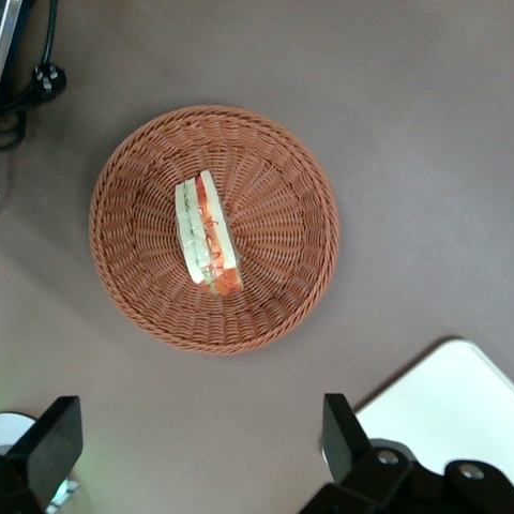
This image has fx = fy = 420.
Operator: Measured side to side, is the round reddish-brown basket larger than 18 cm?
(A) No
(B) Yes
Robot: B
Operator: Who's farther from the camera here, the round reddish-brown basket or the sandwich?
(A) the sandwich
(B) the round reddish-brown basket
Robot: B
